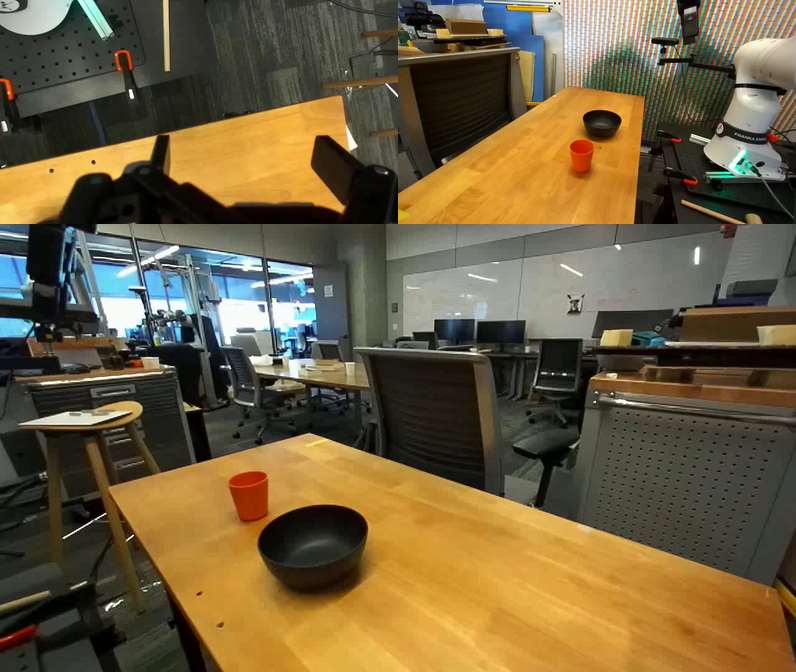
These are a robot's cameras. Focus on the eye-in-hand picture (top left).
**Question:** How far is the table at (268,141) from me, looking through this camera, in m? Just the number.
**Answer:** 0.581

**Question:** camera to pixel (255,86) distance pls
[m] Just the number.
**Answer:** 1.362

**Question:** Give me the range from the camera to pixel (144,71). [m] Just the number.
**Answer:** 0.542

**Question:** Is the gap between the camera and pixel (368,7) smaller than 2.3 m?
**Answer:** Yes

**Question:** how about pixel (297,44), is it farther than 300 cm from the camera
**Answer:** No

